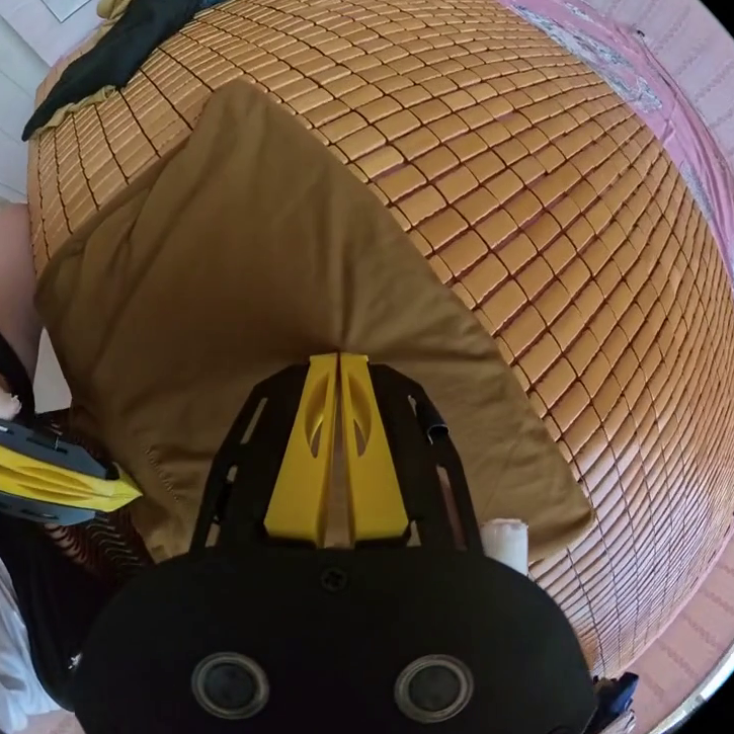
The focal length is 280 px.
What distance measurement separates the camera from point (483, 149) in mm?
207

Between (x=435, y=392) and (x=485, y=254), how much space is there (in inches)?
4.55

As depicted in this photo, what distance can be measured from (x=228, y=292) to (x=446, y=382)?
166 millimetres

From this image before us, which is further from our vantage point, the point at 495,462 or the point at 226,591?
the point at 495,462

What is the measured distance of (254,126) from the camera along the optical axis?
18.4cm

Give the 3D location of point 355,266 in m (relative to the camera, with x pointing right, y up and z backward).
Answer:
(-0.007, 0.067, -0.185)

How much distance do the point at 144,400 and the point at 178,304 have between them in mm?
80

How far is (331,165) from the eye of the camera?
183 millimetres

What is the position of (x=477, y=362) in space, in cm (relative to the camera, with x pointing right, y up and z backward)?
(7.8, 0.2, -19.5)

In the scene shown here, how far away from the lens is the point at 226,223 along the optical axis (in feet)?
0.61

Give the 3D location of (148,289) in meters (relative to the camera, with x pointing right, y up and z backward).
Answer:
(-0.172, 0.061, -0.178)

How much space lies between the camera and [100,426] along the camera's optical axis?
0.554 ft

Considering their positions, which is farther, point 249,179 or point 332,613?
point 249,179

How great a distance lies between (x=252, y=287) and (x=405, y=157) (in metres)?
0.17

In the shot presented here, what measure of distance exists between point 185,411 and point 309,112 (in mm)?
275

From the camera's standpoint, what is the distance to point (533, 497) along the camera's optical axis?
7.90 inches

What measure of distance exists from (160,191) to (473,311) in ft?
0.92

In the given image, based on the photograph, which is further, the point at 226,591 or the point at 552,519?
the point at 552,519

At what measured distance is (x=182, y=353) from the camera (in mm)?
179

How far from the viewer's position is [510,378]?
19.7cm

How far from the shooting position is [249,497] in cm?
6.2
